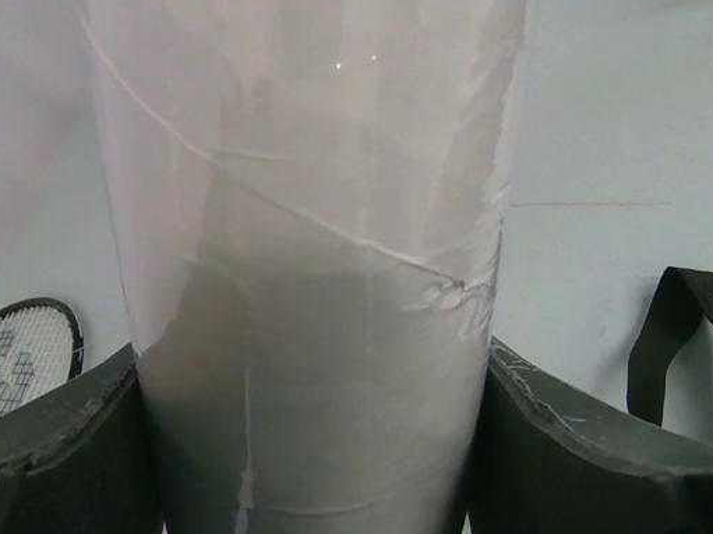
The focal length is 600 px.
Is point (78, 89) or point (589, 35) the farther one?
point (78, 89)

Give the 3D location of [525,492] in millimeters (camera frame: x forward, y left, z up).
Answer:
(92, -25, -34)

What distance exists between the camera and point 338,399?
7.6 centimetres

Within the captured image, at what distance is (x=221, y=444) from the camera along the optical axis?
0.08 meters

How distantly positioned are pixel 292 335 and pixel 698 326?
0.20 meters

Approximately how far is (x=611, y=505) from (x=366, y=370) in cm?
3.1

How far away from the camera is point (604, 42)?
1.059ft

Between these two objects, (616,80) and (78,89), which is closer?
(616,80)

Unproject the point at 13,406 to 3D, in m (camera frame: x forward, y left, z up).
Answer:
(0.442, 0.260, -0.105)

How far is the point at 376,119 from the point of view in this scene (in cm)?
6.2

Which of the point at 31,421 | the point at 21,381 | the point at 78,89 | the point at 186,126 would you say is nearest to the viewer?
the point at 186,126

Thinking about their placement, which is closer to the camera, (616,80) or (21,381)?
(616,80)

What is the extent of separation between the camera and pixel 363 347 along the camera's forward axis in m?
0.07

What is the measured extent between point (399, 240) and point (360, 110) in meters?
0.02

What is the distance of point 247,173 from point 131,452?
5.6cm

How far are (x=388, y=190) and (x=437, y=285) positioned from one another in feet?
0.05

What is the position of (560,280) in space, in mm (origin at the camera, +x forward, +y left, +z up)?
(270, -90, -6)

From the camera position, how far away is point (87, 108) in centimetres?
68.0

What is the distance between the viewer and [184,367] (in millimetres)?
78

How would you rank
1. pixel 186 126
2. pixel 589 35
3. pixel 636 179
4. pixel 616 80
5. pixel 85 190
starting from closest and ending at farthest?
pixel 186 126
pixel 636 179
pixel 616 80
pixel 589 35
pixel 85 190

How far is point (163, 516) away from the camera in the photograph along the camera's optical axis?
10.9 centimetres

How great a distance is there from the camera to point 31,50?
0.64 metres
